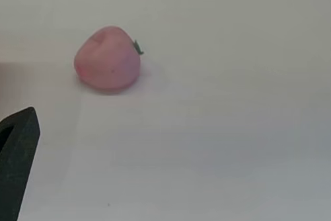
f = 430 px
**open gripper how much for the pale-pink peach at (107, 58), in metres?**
0.063 m.

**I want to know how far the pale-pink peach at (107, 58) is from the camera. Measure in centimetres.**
40.6 cm.

